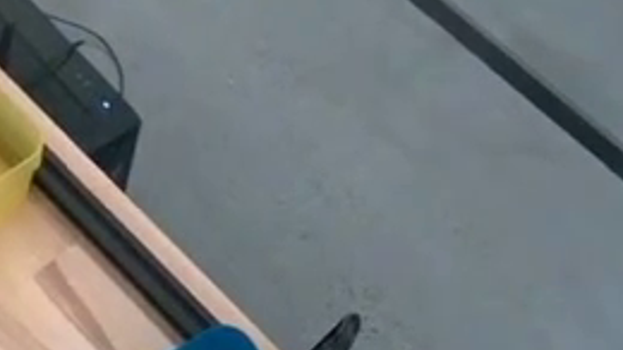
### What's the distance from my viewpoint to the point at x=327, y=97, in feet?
5.9 feet

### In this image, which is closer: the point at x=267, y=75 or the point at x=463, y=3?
The point at x=267, y=75

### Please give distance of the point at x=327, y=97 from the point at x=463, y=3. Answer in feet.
1.7 feet

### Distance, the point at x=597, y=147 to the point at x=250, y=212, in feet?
2.9 feet

